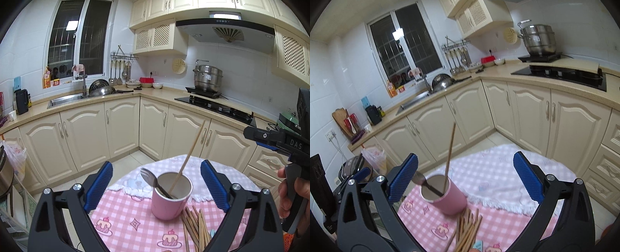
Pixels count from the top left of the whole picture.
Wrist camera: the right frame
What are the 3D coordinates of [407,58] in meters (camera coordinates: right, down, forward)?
(-0.841, -0.867, 1.401)

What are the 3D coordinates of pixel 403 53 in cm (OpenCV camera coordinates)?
(-89.9, -94.0, 135.5)

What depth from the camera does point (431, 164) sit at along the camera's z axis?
1342 mm

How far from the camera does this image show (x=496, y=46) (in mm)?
1456

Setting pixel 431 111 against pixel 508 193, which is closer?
pixel 508 193

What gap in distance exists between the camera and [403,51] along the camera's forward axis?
1.338m

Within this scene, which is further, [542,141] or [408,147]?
[408,147]

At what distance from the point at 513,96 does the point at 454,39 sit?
127.8 centimetres

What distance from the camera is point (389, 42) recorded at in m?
1.192

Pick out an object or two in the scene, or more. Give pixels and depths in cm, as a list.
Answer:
- pink cup (450, 200): 21.4 cm
- metal spork (420, 179): 24.3 cm

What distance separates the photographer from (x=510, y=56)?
4.464 ft

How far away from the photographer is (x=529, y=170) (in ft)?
0.257

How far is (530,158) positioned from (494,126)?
4.029 ft

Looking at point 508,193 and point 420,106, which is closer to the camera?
point 508,193

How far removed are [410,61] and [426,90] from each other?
0.509 m

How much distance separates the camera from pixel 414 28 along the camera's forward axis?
126.5 centimetres

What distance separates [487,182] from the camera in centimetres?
30.7

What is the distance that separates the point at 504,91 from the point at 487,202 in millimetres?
923
